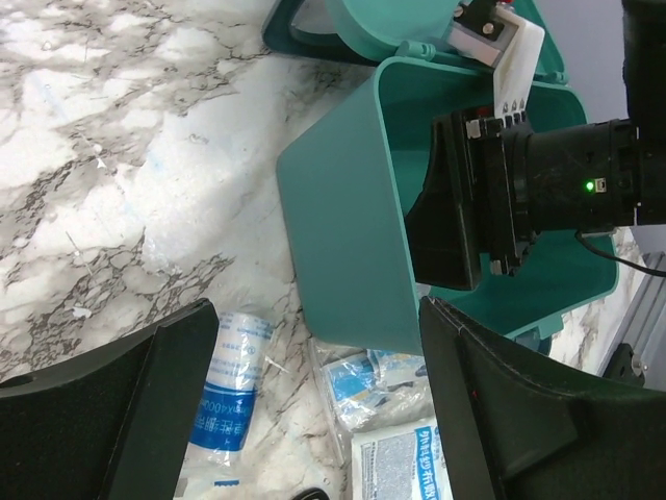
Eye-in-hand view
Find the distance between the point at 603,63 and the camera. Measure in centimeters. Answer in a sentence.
It's about 56 cm away.
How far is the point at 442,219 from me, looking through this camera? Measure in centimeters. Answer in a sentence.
It's about 24 cm away.
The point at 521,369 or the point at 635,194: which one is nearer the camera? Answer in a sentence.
It's the point at 521,369.
